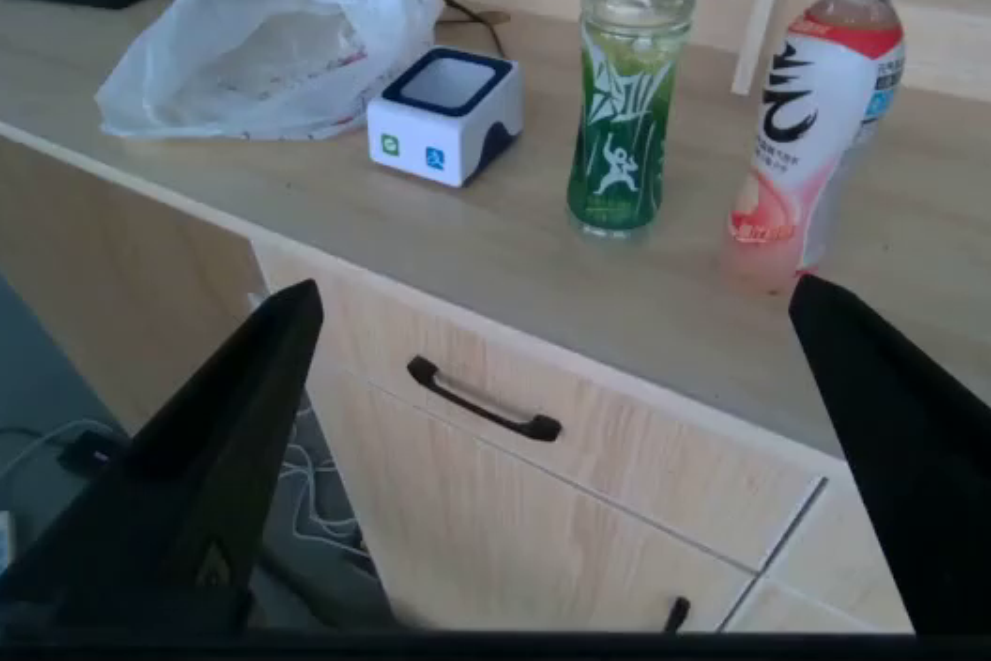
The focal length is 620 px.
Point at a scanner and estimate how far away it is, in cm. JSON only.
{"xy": [447, 113], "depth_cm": 49.1}
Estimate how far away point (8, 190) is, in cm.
105.5
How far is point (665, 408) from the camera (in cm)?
37.9
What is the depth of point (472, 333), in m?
0.42
